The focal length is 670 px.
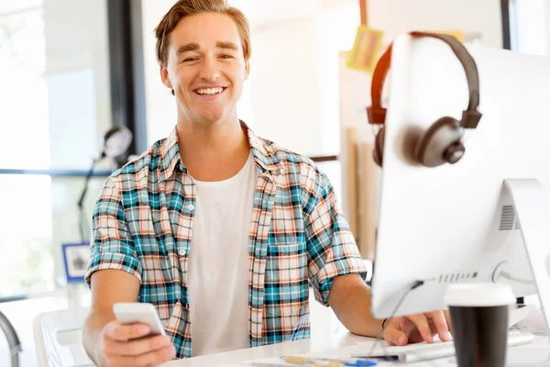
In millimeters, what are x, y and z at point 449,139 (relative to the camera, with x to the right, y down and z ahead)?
(205, -52, 784)

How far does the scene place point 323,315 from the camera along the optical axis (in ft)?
7.57

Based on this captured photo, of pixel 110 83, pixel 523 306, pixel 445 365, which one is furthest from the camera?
pixel 110 83

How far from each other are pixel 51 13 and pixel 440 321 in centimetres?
283

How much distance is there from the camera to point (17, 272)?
9.89ft

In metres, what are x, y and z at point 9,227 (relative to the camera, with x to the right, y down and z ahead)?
(-1.19, 0.20, 2.99)

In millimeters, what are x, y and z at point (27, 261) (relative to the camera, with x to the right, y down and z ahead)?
(-1134, 356, 3070)

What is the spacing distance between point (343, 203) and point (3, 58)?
5.56 feet

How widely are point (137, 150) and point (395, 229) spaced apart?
3.14 meters

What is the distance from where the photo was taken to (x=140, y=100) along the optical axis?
373 centimetres

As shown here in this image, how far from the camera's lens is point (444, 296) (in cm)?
82

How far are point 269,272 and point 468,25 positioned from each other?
1.74m

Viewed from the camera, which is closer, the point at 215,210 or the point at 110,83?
the point at 215,210

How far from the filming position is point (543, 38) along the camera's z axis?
2678 mm

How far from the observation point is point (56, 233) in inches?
128

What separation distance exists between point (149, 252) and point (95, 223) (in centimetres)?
13

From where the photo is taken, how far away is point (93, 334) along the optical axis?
1.16 metres

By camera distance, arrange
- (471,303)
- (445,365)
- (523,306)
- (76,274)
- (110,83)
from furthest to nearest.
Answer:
(110,83) > (76,274) > (523,306) > (445,365) > (471,303)

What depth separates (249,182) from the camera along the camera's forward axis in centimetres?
155

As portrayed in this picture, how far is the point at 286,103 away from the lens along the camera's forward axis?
3.59 meters

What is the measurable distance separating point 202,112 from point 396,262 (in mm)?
874

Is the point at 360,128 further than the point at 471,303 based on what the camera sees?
Yes

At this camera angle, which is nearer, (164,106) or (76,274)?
(76,274)
